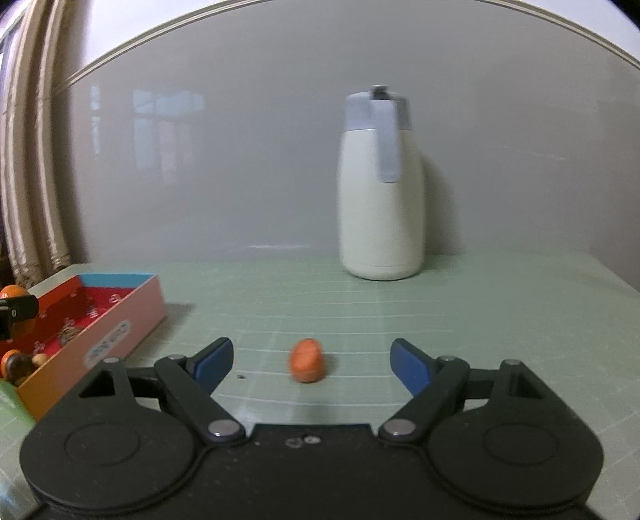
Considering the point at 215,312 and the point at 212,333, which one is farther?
the point at 215,312

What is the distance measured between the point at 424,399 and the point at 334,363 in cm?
19.8

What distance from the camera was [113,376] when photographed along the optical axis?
71mm

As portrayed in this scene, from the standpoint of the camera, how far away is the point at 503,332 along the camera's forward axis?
0.268 meters

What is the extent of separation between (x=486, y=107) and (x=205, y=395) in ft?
1.929

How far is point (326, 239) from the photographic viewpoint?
0.551 metres

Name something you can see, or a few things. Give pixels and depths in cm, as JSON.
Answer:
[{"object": "green gridded table", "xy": [460, 319], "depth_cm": 30.3}, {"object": "box", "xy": [132, 316], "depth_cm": 28.1}, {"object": "small orange fruit", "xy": [307, 360], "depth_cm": 23.2}]

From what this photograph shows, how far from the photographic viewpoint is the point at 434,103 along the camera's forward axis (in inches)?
16.96

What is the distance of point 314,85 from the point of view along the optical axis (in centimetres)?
45.6

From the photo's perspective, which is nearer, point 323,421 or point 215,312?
point 323,421

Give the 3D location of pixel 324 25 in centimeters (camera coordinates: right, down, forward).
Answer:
(2.0, -45.6, 40.8)

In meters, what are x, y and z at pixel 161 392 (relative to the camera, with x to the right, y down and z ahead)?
(-0.049, 0.038, 0.081)

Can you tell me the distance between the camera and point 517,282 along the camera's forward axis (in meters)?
0.372

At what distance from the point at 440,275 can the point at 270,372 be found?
29.8cm

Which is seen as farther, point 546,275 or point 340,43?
point 340,43

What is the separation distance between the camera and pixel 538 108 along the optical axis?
38.4cm

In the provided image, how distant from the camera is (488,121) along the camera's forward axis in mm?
420

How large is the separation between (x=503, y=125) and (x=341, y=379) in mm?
519
